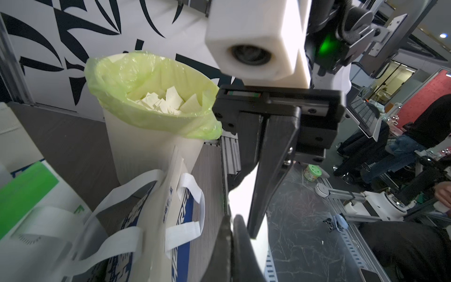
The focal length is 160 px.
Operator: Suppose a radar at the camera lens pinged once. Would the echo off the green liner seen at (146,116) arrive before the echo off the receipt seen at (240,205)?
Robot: No
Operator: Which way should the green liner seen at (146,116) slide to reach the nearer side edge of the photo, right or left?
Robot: Left
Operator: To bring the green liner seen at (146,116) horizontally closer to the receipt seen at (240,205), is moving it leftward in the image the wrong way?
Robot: Yes
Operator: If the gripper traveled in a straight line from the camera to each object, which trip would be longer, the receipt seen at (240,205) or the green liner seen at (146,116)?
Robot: The green liner
